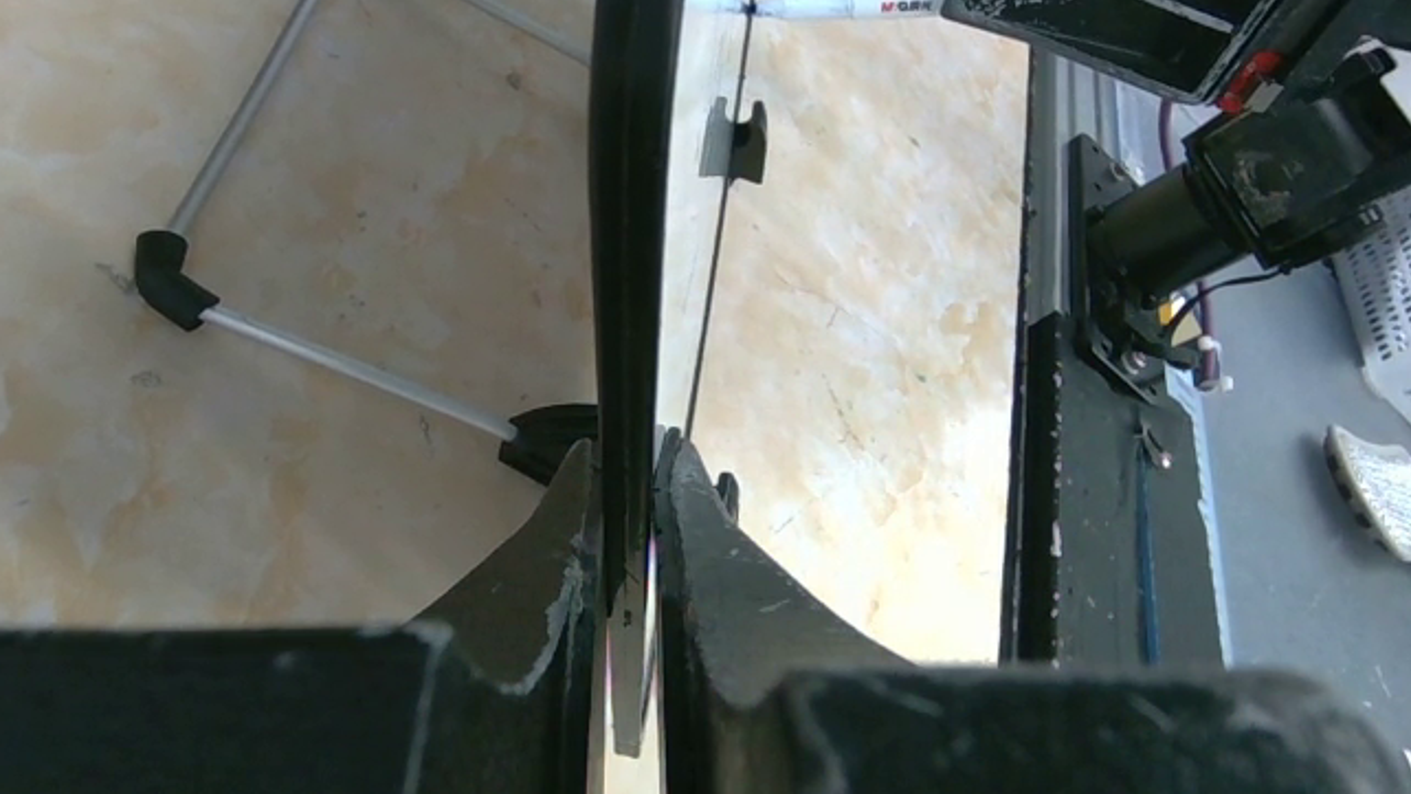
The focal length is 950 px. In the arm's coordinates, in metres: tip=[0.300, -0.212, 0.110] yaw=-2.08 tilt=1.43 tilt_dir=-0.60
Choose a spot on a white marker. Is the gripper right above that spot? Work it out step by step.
White marker: at (891, 1)
Going straight down, the gripper lands at: (406, 617)
Gap right in the picture ≈ 0.102 m
Gap up in the picture ≈ 0.184 m
Picture right, in the arm's axes = (cos(yaw), sin(yaw)) = (cos(-2.08), sin(-2.08)) = (-0.487, -0.873)
Picture up, in the arm's axes = (-sin(yaw), cos(yaw)) = (0.873, -0.487)
Move = gap right * picture right + gap up * picture up = 0.102 * (-0.487, -0.873) + 0.184 * (0.873, -0.487) = (0.111, -0.179) m
Target = tip + move = (0.300, -0.212) + (0.111, -0.179) = (0.411, -0.391) m
Length of the move = sqrt(0.111^2 + (-0.179)^2) = 0.211 m
Lined up (within 0.02 m)? 0.211 >= 0.02, so no
